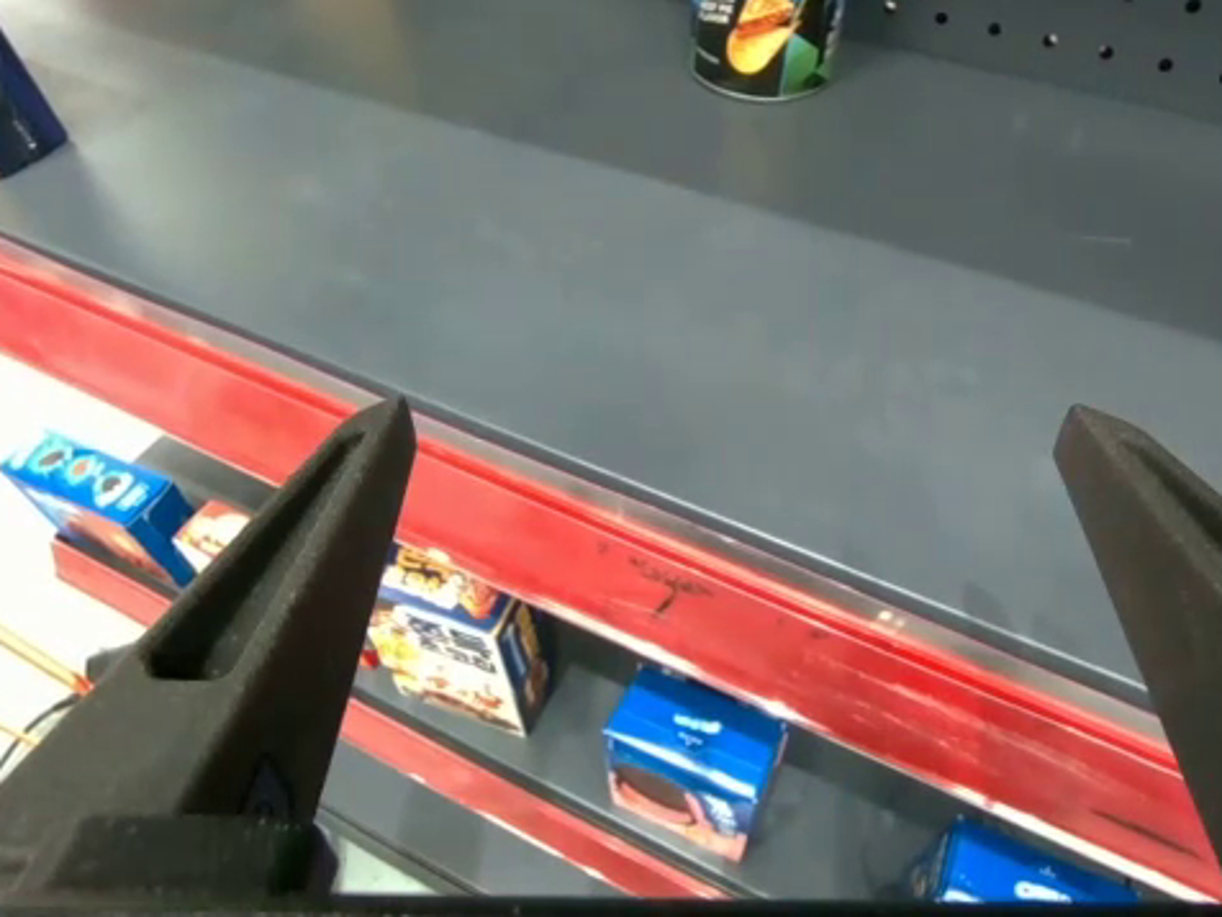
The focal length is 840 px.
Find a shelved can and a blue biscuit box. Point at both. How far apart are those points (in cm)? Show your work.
Shelved can: pixel (763, 32), depth ≈ 37.1 cm
Blue biscuit box: pixel (694, 746), depth ≈ 45.5 cm
Gap in the image plane ≈ 34.6 cm
Depth gap = 45.5 - 37.1 = 8.4 cm
Distance = √(gap in the image plane² + depth gap²) = √(34.6² + 8.4²) = 35.6 cm
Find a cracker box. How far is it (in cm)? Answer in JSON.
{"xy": [984, 866], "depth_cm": 39.9}
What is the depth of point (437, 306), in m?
0.302
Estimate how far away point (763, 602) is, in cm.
25.8
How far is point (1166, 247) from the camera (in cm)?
34.7
